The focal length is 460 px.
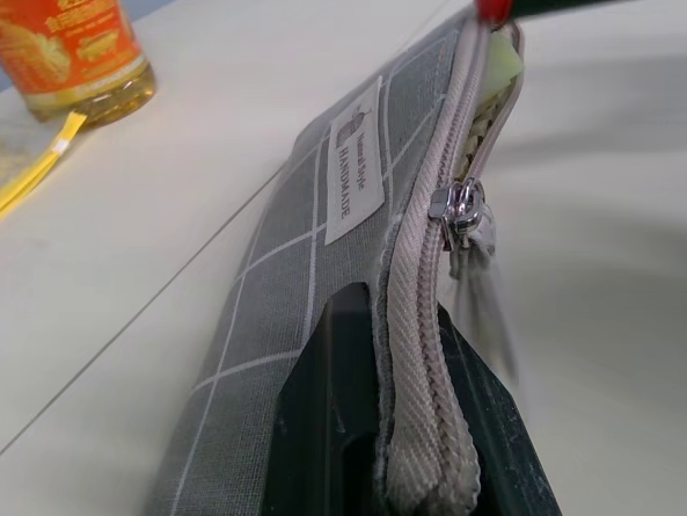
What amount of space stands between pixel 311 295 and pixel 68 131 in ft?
0.985

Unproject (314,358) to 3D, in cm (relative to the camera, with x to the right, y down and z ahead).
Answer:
(-0.4, 1.5, 7.0)

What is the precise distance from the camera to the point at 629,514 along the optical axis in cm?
11.5

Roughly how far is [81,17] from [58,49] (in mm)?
28

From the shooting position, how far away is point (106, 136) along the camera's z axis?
0.348 meters

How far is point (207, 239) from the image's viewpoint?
0.763 feet

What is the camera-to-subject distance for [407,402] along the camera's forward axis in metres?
0.062

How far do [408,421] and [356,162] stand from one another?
0.094 metres

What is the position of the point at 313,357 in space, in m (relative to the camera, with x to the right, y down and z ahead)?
(-0.005, 0.015, 0.070)

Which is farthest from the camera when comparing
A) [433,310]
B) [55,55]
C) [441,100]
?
[55,55]

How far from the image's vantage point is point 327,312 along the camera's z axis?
7.5cm

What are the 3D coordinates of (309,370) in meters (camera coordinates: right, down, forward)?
(-0.005, 0.017, 0.069)

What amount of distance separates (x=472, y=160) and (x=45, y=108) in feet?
1.215

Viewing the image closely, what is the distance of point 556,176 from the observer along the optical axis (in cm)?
21.3

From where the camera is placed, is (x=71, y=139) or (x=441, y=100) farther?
(x=71, y=139)

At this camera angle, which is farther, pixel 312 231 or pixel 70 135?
pixel 70 135

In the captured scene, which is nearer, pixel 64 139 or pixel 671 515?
pixel 671 515

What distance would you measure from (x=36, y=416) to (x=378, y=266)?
0.166 meters

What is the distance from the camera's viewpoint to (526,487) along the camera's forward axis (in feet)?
0.184

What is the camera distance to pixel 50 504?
0.146m

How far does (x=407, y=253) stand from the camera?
0.076 metres

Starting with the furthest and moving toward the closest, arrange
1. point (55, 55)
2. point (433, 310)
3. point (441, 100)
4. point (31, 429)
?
point (55, 55) → point (31, 429) → point (441, 100) → point (433, 310)
